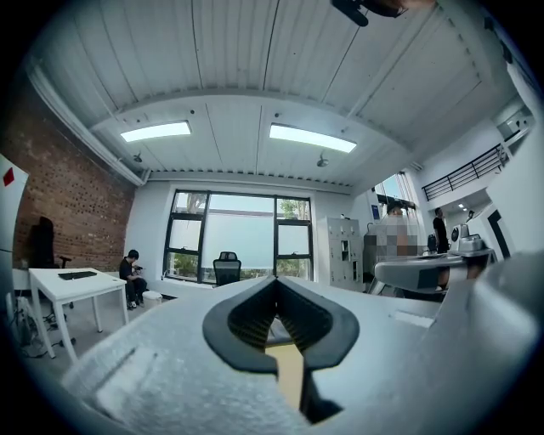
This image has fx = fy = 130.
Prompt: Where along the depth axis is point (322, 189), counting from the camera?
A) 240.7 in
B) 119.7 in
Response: B) 119.7 in

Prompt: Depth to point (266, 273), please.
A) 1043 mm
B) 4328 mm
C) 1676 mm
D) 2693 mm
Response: D) 2693 mm

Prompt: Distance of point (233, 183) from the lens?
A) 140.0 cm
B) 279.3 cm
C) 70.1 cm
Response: B) 279.3 cm

